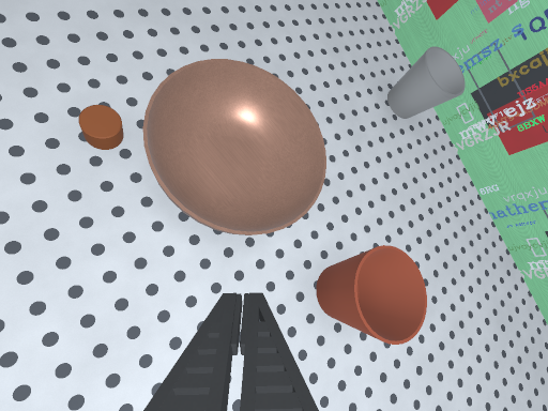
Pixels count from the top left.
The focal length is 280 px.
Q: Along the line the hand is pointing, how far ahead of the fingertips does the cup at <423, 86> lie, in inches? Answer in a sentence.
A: Counting only the direction the gripper points, the cup at <423, 86> is ahead of the jaw tips by 14.7 inches.
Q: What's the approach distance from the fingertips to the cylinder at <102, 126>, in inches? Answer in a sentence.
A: The approach-axis offset between the TCP and the cylinder at <102, 126> is 7.8 inches.
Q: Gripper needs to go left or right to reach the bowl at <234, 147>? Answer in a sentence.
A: Relative to my fingers, the bowl at <234, 147> is on my left.
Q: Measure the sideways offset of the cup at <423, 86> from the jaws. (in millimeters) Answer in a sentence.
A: To line the gripper up with the cup at <423, 86>, it needs to move 233 millimeters right.
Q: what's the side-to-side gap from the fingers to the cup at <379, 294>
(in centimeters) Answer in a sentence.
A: I need to move sideways to line up with the cup at <379, 294>, and the move is 13.6 centimeters right.
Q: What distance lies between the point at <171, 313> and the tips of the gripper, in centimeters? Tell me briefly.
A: The point at <171, 313> sits 20.7 centimeters from the gripper's fingertips.
